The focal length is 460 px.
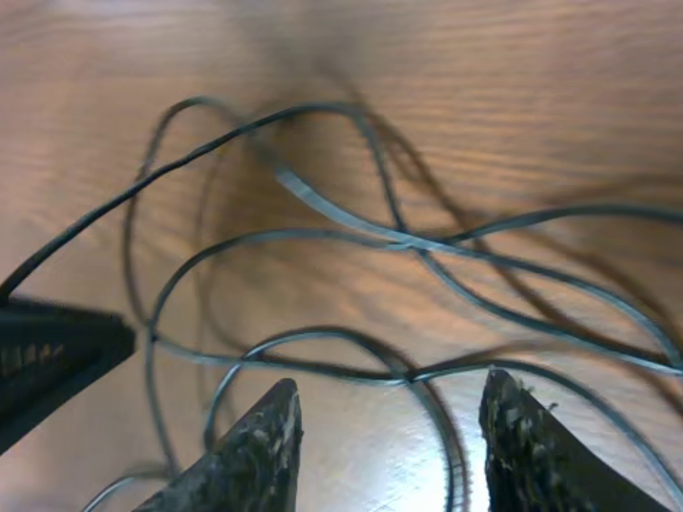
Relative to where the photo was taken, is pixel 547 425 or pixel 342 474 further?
pixel 342 474

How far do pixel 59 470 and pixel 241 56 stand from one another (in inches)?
13.10

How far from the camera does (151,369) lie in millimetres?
323

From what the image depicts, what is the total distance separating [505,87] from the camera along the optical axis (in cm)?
21.6

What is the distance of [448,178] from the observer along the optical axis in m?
0.225

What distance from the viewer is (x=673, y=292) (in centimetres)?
16.4

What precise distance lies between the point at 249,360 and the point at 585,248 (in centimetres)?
19.1

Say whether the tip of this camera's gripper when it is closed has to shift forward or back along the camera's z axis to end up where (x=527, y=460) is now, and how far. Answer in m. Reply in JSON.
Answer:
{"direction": "back", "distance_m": 0.025}

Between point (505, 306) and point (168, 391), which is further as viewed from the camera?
point (168, 391)

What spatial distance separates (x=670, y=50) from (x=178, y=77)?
32.6 cm

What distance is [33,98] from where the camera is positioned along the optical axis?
0.502m

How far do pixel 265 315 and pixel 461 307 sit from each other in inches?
4.71

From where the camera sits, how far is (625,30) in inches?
7.47

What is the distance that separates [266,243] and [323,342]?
2.88 inches

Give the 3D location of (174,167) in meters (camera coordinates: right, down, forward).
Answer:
(-0.122, -0.065, 0.349)

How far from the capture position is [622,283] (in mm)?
175

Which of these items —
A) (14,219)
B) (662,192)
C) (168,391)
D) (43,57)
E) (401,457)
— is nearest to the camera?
(662,192)

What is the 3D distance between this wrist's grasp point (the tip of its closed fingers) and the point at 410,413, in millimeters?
129

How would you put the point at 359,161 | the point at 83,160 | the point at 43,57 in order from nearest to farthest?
the point at 359,161 < the point at 83,160 < the point at 43,57

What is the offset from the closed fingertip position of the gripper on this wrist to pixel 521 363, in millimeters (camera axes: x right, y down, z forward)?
(69, 11, 97)

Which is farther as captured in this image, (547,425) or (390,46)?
(390,46)

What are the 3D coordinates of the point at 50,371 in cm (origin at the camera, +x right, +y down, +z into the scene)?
(-11.5, 4.6, 19.2)

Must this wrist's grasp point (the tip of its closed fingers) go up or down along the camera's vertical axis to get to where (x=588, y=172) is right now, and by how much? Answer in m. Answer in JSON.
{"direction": "up", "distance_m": 0.070}

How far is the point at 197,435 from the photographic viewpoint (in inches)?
11.38

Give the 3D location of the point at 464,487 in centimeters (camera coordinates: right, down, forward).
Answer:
(5.4, 10.0, 19.6)

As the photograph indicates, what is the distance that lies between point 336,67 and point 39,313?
19.9cm

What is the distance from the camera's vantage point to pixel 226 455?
6.6 centimetres
